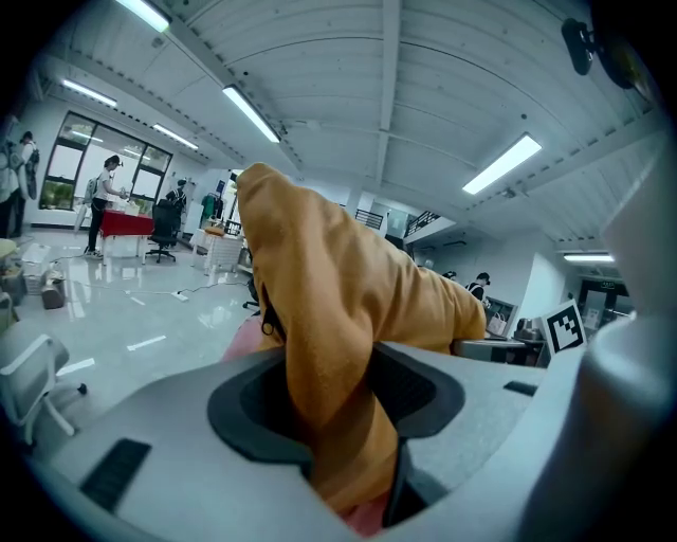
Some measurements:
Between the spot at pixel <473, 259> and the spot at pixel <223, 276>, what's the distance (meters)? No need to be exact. 6.2 m
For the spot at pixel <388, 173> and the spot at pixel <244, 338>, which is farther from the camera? the spot at pixel <388, 173>
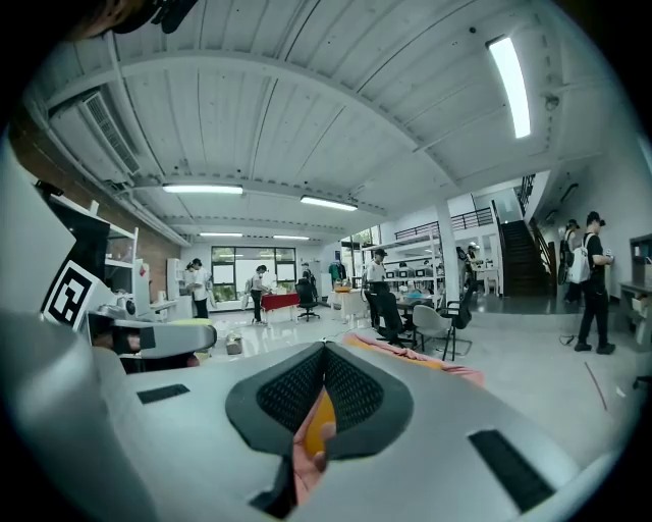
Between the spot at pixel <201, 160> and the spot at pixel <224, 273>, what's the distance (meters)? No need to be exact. 4.1 m
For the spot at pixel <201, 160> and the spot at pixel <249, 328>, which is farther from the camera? the spot at pixel <249, 328>
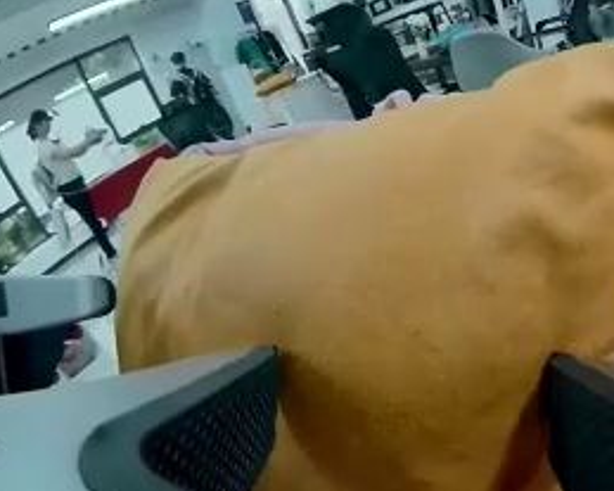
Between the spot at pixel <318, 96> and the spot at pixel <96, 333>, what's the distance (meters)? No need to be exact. 2.7 m
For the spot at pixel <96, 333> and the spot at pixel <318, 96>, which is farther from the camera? the spot at pixel <318, 96>
